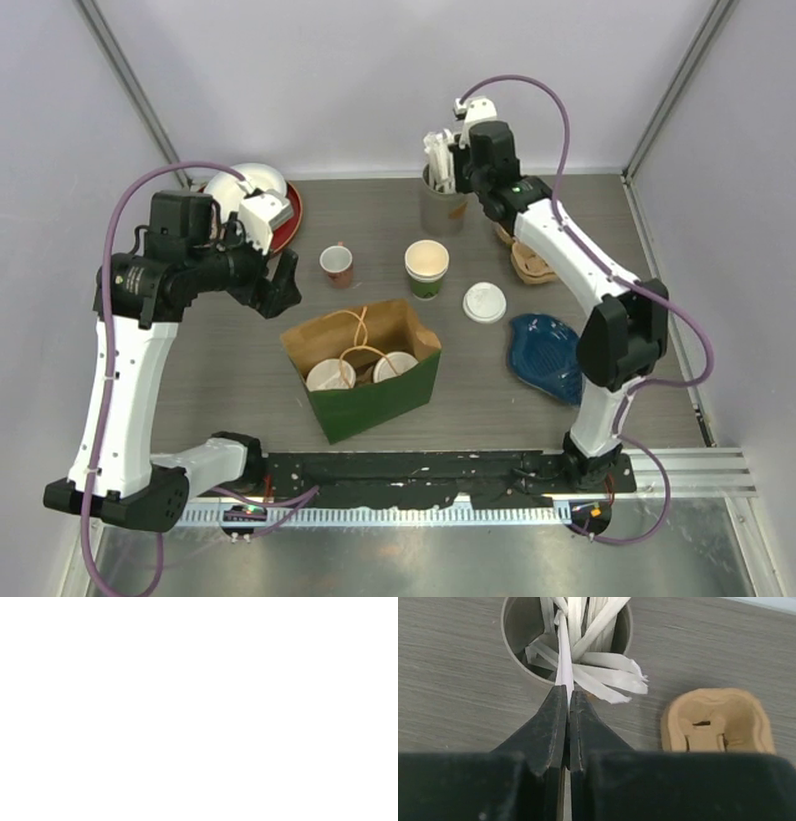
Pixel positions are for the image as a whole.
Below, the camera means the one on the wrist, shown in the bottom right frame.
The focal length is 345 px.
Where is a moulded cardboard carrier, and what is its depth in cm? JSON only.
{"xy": [718, 721], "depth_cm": 38.1}
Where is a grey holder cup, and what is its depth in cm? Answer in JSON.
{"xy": [518, 627], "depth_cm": 29.2}
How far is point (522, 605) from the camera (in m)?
0.283
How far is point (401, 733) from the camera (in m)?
0.385
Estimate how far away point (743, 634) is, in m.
0.442
